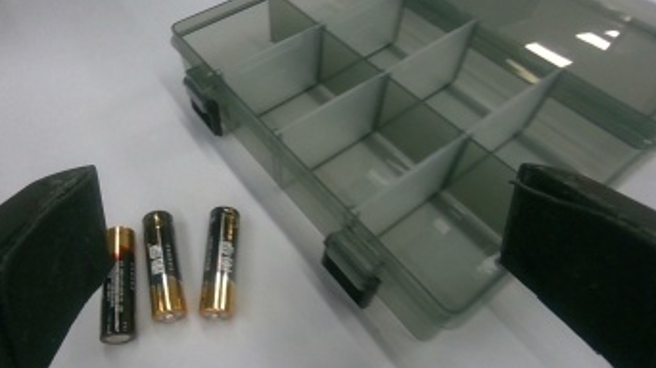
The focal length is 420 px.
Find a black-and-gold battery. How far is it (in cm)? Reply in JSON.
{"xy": [167, 303], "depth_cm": 16.9}
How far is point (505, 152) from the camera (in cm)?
21.5
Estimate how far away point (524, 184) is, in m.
0.078
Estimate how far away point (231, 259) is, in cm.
18.0
